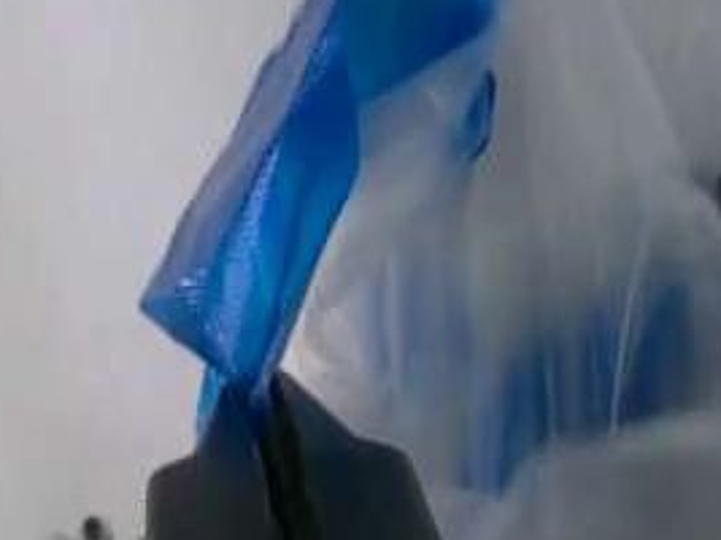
Report the depth value at pixel column 595, row 112. No need to be exact. -> approx. 29 cm
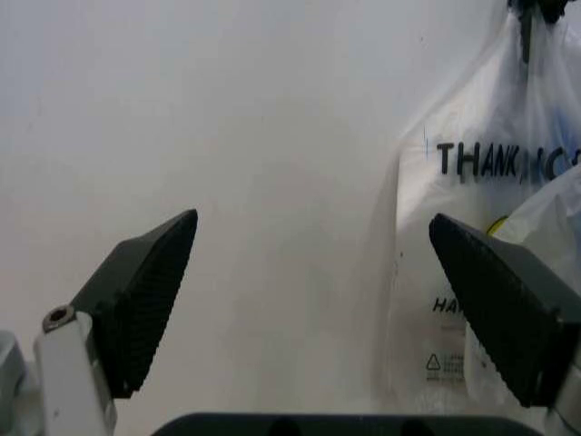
Report the depth value at pixel column 18, row 265. No need to be exact. -> approx. 40 cm
